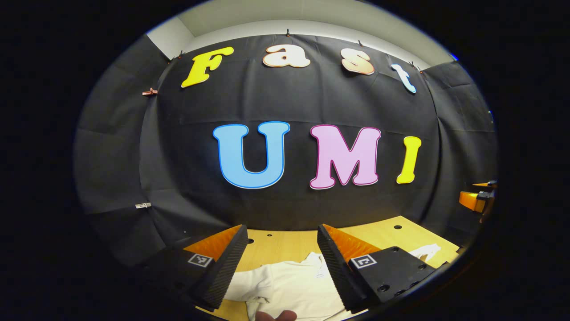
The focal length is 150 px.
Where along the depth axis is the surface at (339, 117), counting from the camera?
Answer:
~559mm
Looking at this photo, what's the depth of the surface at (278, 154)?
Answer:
~583mm
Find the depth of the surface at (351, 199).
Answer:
~635mm
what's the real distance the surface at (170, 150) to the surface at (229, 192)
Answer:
~407mm
